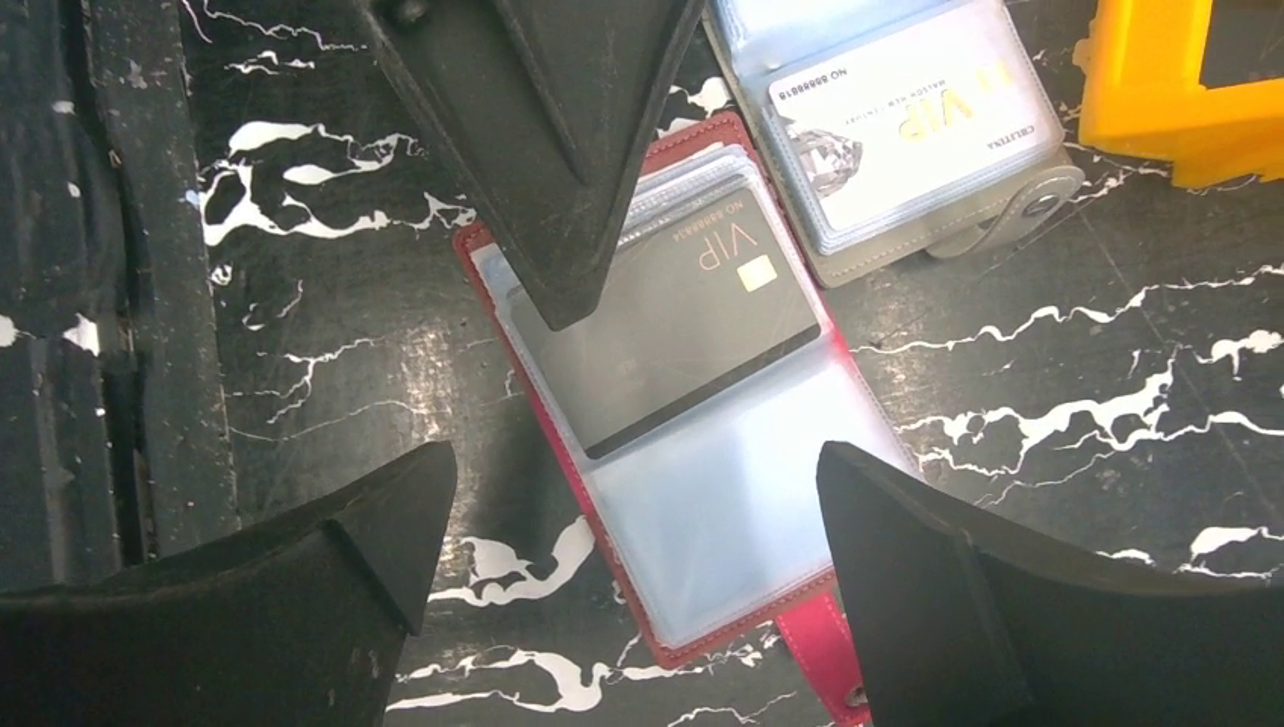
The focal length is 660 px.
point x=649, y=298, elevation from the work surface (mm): 16
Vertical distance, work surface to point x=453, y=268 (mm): 0
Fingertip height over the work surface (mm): 71
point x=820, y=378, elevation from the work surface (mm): 20
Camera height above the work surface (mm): 221
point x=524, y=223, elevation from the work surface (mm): 76
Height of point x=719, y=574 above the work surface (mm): 24
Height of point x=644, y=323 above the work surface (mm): 16
